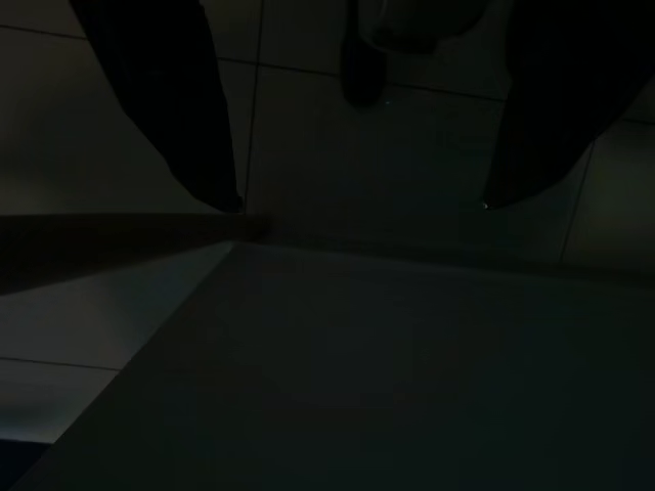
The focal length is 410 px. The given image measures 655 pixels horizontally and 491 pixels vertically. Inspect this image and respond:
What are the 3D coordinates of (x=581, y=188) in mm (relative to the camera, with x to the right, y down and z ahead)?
(421, -106, 663)

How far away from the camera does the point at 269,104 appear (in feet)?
2.021

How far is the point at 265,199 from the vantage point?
2.107 ft

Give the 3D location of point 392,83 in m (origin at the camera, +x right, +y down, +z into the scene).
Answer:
(0.099, -0.258, 0.612)

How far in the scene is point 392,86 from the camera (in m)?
0.612

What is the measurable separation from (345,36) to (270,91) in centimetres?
13.6

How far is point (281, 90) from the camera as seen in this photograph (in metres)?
0.611

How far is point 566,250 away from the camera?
26.89 inches

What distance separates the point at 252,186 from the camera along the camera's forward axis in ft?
2.095

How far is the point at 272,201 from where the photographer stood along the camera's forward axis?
64.3 centimetres

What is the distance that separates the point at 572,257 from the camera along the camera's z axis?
687 millimetres

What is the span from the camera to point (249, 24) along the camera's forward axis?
0.586m

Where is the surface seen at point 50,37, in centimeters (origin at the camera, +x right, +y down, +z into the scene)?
(-40.7, -31.8, 59.0)
